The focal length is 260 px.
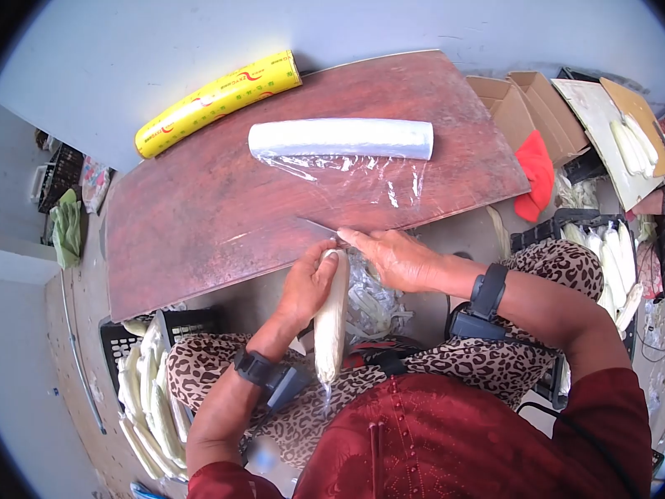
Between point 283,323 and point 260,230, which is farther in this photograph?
point 260,230

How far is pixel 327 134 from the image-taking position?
1.222 feet

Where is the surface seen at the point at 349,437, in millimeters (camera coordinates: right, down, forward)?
(15, 203, 222)

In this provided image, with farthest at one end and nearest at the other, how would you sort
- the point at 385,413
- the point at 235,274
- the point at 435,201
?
the point at 235,274
the point at 435,201
the point at 385,413

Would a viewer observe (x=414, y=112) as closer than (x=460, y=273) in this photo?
No

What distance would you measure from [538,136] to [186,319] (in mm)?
939

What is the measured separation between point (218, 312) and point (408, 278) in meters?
0.643

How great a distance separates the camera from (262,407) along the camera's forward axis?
307 millimetres

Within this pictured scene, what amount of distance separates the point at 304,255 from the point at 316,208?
101mm

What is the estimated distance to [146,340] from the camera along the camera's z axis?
0.533m

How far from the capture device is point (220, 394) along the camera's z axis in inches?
9.78

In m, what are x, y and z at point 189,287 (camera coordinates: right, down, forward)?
(-0.269, 0.069, 0.423)

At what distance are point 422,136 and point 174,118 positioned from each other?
48.8cm

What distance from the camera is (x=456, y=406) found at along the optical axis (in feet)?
0.668

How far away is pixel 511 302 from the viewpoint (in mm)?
223

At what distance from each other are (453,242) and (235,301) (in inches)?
25.96

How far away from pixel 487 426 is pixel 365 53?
0.700 metres

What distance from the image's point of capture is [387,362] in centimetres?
37.2

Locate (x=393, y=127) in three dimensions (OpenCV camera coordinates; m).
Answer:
(0.091, -0.187, 0.350)

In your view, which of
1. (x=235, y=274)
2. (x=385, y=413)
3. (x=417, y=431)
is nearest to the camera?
(x=417, y=431)

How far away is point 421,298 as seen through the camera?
0.641m

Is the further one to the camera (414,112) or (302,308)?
(414,112)

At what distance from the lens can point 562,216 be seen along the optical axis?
0.374 meters
